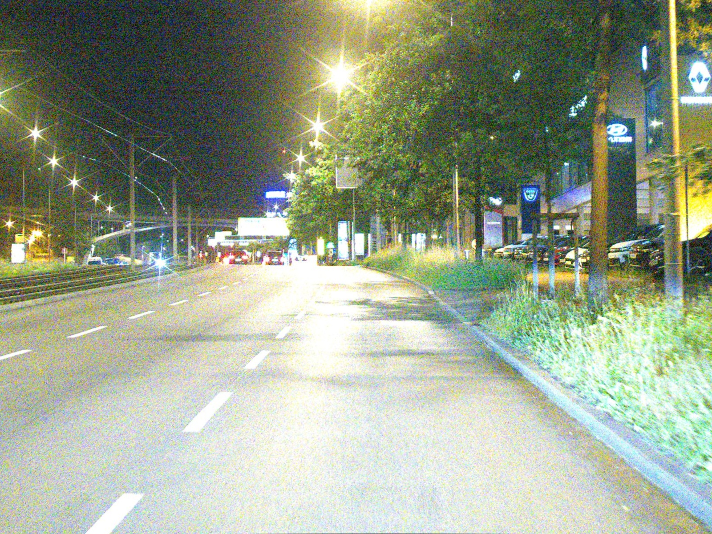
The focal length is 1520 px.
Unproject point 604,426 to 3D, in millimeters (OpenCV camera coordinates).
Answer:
(1966, 1256, 12076)

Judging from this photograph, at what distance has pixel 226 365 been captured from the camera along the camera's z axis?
18.1m

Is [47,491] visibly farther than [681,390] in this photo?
No

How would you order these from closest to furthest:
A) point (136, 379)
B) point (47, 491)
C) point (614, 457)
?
point (47, 491)
point (614, 457)
point (136, 379)

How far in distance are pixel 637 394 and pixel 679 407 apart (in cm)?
102

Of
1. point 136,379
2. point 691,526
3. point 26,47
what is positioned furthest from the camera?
point 26,47

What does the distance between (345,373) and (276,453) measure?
6374 millimetres

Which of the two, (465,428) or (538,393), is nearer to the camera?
(465,428)

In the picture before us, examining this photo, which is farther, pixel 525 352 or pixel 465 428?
pixel 525 352

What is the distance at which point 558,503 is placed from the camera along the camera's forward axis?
28.9 feet

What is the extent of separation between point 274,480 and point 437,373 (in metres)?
7.77

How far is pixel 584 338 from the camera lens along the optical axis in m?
18.2

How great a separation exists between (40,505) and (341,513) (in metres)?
1.73

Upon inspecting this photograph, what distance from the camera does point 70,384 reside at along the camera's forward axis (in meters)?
15.4

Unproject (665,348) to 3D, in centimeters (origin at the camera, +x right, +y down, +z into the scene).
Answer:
(297, 78, 1466)

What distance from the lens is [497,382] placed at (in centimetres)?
1621

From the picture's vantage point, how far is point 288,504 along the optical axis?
28.8 ft

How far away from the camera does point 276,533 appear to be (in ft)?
26.0

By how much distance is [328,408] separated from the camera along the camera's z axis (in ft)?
44.7

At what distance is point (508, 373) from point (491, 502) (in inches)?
340

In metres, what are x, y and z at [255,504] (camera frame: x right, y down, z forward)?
(-0.58, 1.37, 8.85)

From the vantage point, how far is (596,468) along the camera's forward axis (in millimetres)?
10081

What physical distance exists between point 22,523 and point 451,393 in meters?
7.41
